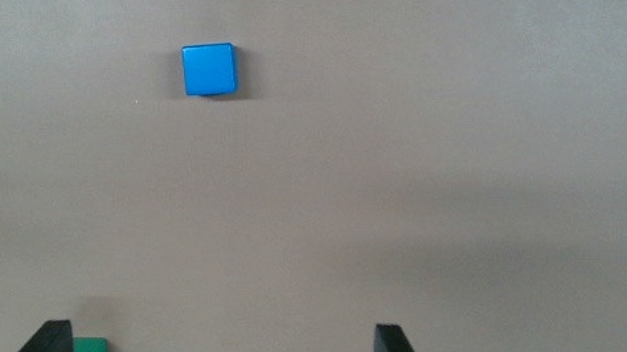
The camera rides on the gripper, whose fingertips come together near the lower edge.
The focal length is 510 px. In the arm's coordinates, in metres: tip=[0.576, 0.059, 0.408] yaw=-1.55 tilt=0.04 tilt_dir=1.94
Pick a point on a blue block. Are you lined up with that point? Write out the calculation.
Blue block: pixel (210, 72)
Where the gripper would land: (262, 155)
Gap right in the picture ≈ -0.050 m
Gap up in the picture ≈ 0.092 m
Picture right, in the arm's axes = (cos(yaw), sin(yaw)) = (cos(-1.55), sin(-1.55)) = (0.021, -1.000)
Picture up, in the arm's axes = (-sin(yaw), cos(yaw)) = (1.000, 0.021)
Move = gap right * picture right + gap up * picture up = -0.050 * (0.021, -1.000) + 0.092 * (1.000, 0.021) = (0.091, 0.052) m
Goal = tip + move = (0.576, 0.059) + (0.091, 0.052) = (0.667, 0.111) m
Distance to move = sqrt(0.091^2 + 0.052^2) = 0.105 m
Lined up (within 0.02 m)? 0.105 >= 0.02, so no
